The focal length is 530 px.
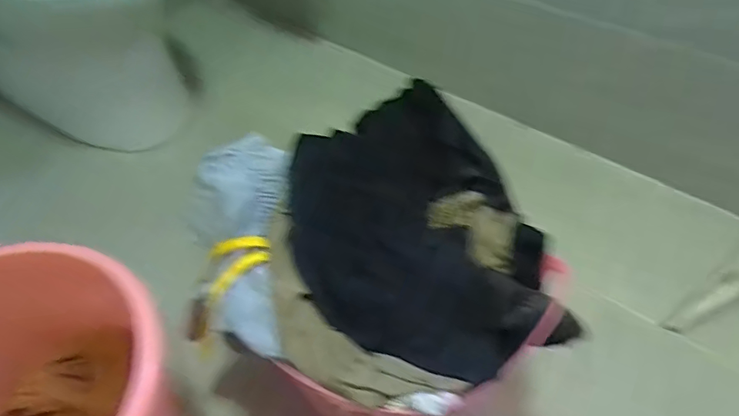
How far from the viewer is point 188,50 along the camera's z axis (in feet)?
4.932

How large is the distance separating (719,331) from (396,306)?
0.579 meters

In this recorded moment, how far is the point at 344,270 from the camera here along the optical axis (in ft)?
1.935

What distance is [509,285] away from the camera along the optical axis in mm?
562

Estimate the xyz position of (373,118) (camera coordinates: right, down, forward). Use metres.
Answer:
(0.006, -0.124, 0.736)

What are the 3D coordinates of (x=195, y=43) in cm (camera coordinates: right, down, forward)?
(-49.5, -46.9, 151.6)

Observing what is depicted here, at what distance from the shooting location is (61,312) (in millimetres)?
693

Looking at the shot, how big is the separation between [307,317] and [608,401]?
563 millimetres

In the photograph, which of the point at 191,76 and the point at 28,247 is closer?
the point at 28,247

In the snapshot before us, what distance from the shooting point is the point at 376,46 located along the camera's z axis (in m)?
1.359

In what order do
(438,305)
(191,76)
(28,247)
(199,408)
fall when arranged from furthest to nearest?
1. (191,76)
2. (199,408)
3. (28,247)
4. (438,305)

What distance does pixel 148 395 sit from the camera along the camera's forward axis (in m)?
0.498

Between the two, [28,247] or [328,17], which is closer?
[28,247]

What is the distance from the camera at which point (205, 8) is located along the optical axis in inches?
58.75

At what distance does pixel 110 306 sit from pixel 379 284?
1.334 feet

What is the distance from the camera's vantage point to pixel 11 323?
65.0 centimetres

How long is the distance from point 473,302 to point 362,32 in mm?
926

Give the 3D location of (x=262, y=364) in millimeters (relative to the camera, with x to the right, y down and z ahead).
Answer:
(-176, 256, 873)

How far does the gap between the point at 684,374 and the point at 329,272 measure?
61.9 centimetres

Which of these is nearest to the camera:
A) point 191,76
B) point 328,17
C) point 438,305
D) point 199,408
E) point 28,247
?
point 438,305

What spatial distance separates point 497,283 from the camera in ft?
1.854

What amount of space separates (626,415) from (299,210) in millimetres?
626
